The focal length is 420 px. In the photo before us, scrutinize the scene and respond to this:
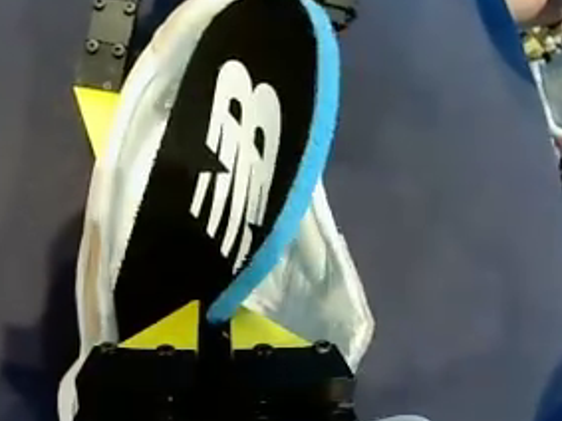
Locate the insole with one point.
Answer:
[223,155]

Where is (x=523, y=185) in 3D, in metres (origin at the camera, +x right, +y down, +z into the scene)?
(0.222, -0.013, 0.338)

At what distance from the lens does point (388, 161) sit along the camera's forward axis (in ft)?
0.931

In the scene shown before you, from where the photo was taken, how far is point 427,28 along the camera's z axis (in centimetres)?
33.8

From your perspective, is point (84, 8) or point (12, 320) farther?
point (84, 8)

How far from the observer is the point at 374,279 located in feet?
0.852

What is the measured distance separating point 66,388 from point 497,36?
47.9 centimetres

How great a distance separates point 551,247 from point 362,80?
9.54 inches

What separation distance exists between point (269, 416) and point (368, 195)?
210mm

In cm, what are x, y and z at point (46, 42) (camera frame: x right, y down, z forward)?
(-14.2, -10.0, 21.2)

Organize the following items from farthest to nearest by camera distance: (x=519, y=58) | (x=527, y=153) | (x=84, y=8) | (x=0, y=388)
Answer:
(x=519, y=58)
(x=527, y=153)
(x=84, y=8)
(x=0, y=388)

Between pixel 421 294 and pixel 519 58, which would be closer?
pixel 421 294

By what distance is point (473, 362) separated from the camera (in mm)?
277

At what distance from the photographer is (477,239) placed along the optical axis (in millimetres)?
301

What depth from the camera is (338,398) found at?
80mm

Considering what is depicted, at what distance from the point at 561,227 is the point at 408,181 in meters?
0.204

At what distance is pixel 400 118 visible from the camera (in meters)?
0.297

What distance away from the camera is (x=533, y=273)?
320mm
